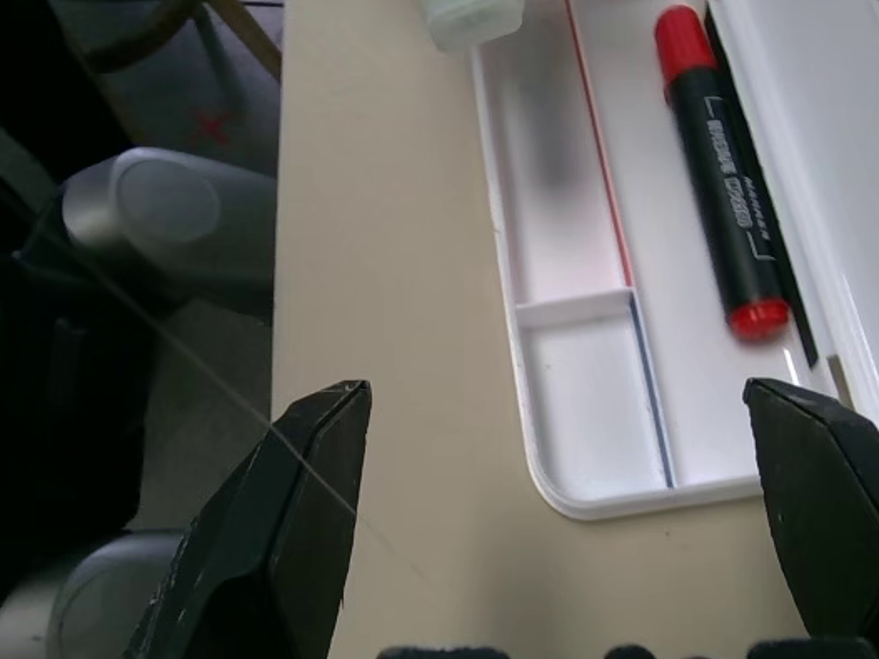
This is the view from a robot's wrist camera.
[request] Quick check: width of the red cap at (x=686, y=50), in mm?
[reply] 16 mm
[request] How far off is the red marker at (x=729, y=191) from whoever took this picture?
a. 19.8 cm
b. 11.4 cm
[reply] a
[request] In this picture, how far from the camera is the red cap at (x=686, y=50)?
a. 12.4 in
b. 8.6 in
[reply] b
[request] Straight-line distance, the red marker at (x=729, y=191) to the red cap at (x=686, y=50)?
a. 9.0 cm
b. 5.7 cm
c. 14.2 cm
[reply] b
